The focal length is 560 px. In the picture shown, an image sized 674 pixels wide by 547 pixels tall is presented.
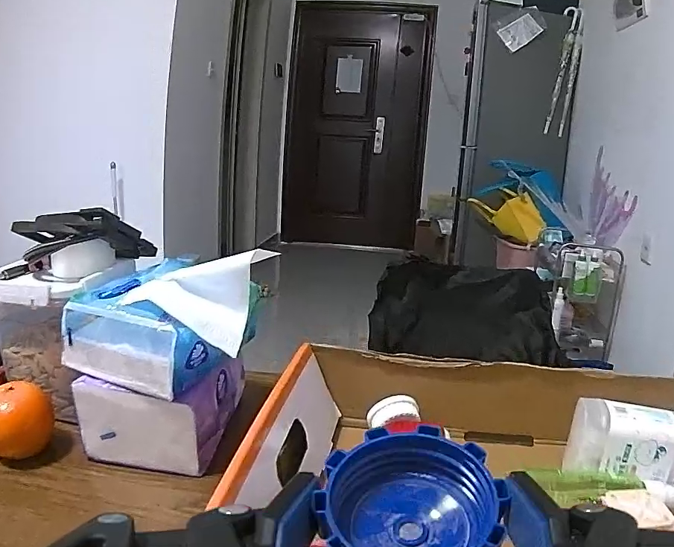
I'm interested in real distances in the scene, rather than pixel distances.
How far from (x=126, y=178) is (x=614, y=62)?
2.321 m

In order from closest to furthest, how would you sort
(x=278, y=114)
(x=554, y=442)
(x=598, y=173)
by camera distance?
(x=554, y=442), (x=598, y=173), (x=278, y=114)

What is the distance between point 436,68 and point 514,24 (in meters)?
1.777

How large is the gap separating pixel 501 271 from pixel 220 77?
2.412 metres

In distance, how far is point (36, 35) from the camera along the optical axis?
97.83 inches

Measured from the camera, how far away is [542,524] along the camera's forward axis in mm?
103

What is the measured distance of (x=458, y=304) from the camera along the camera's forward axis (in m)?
1.490

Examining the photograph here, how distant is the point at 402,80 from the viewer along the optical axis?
4.474 meters

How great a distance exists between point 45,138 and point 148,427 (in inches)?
109.30

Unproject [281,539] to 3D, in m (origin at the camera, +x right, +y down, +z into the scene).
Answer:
(-0.012, 0.052, 0.101)

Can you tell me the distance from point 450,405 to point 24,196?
293.6cm

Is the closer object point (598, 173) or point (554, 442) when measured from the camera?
point (554, 442)

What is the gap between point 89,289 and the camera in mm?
412

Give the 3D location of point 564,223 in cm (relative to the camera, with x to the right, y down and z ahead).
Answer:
(94.3, -22.8, 220.7)

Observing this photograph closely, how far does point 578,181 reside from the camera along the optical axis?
253.1 centimetres

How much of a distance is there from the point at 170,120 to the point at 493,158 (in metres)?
1.662

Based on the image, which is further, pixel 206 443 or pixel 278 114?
pixel 278 114

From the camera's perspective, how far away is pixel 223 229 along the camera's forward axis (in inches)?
146.98

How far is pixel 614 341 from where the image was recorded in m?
1.847

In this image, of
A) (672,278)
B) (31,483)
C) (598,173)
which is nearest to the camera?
(31,483)

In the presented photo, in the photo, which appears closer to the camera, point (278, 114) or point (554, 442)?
point (554, 442)

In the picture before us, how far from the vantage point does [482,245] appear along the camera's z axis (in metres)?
2.888

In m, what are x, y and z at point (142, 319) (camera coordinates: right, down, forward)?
(-0.128, 0.027, 0.350)
